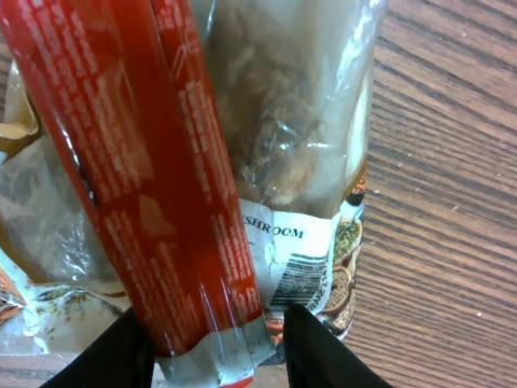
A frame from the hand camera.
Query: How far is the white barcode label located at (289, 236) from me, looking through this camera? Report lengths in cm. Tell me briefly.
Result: Somewhere near 8.2 cm.
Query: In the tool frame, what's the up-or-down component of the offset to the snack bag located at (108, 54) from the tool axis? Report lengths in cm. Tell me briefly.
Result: About 6.8 cm up.
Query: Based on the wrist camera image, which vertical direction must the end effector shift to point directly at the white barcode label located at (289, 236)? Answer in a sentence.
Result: Head up to aim at the white barcode label located at (289, 236).
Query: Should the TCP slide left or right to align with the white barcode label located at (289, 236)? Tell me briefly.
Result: right
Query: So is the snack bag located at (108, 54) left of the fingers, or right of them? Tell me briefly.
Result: The snack bag located at (108, 54)? left.
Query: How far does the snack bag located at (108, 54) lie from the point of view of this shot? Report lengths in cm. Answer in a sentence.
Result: It's roughly 5.3 cm from the lens.
